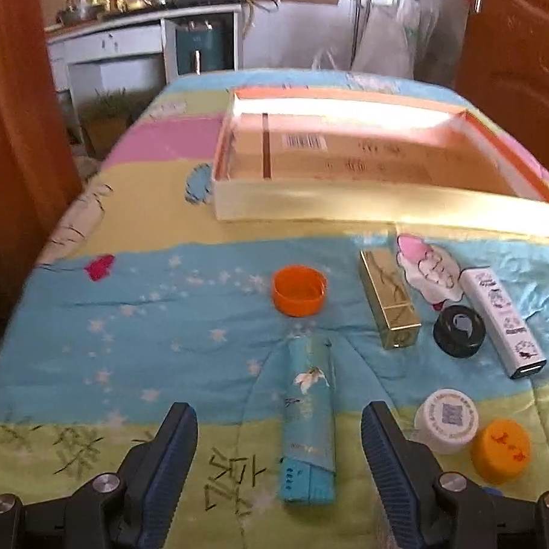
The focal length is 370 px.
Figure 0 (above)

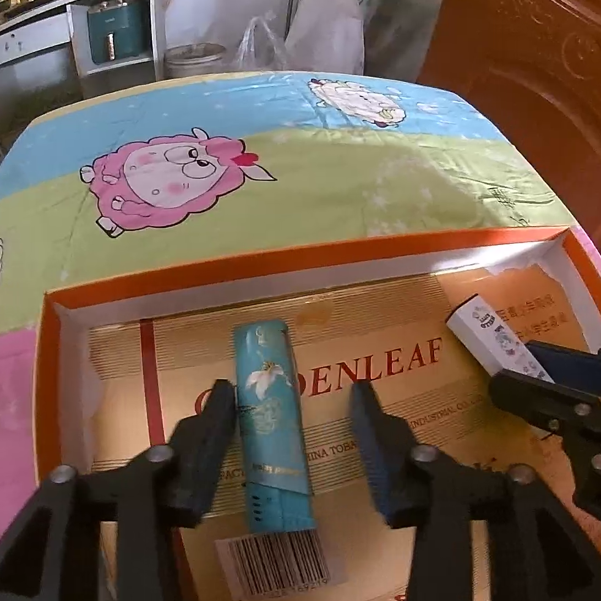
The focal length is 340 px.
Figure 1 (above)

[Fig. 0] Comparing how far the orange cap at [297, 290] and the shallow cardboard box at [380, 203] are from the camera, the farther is the shallow cardboard box.
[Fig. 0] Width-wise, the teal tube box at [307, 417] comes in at 22 mm.
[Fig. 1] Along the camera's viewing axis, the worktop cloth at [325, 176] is 209 mm out.
